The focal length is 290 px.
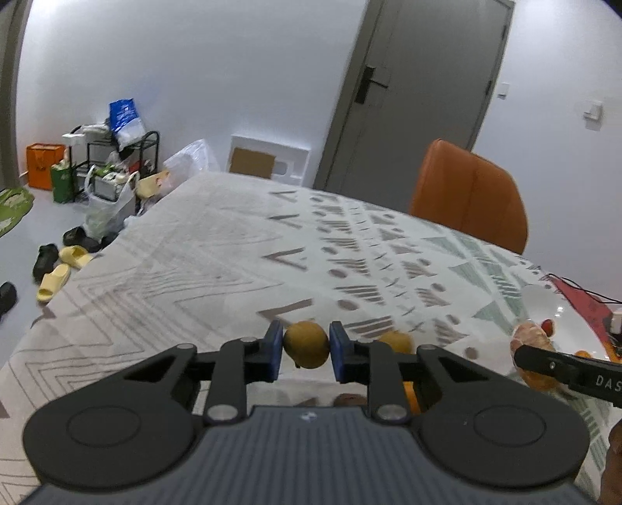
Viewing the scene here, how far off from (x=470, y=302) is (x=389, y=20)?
1642 millimetres

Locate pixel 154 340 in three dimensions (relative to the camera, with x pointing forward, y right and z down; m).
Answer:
(0.170, -0.103, 0.054)

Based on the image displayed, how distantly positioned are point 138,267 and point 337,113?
5.042 feet

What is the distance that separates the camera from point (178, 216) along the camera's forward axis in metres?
0.306

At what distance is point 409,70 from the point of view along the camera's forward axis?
1.313 m

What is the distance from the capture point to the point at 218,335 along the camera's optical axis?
7.47 inches

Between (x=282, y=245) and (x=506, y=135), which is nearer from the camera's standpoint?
(x=282, y=245)

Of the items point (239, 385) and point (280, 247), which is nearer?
point (239, 385)

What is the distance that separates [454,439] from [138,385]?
78 millimetres

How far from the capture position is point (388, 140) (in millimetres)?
1553

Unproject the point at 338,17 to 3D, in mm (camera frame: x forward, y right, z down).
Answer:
(1158, 166, -1320)

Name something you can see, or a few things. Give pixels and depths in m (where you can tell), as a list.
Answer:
- black cable (573, 284)
- rack (156, 143): 1.486 m
- round yellow-brown fruit (305, 343): 0.128 m

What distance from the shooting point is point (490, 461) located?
38mm

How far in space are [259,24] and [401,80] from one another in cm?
86.0

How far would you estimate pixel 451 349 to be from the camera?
0.773 feet

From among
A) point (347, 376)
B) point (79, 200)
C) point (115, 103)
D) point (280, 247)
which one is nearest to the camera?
point (347, 376)

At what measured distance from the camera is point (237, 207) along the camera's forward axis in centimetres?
35.9

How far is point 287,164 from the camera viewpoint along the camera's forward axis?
1.621 m
